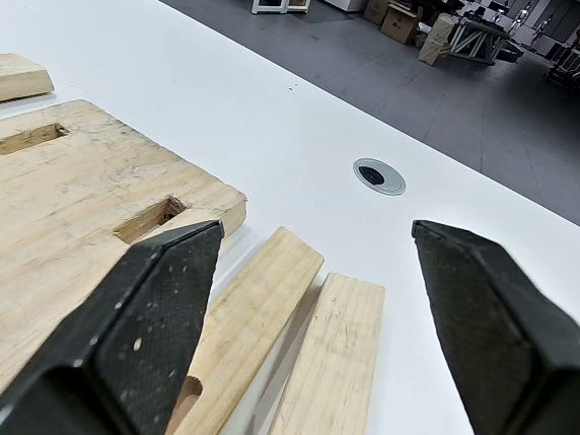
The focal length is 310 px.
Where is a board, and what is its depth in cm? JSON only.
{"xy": [325, 396], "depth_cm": 13.1}
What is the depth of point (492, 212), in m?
0.339
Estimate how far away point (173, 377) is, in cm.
7.1
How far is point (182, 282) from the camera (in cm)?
7.6
